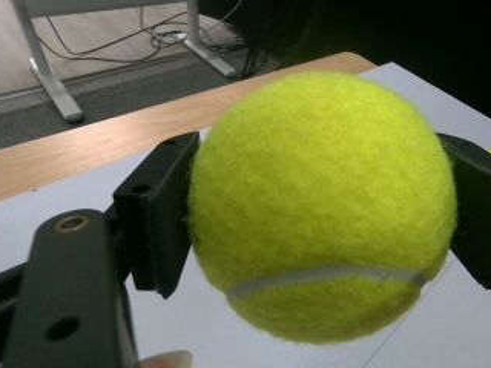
<question>Checking: how far is the tennis ball located at (324, 204) from my camera right now, in cm? Round it. Say it as you would aloud.</question>
<answer>five centimetres</answer>
<question>Measured side to side, is the tennis ball located at (324, 204) larger than 4 centimetres? (Y/N)</question>
<answer>Y</answer>
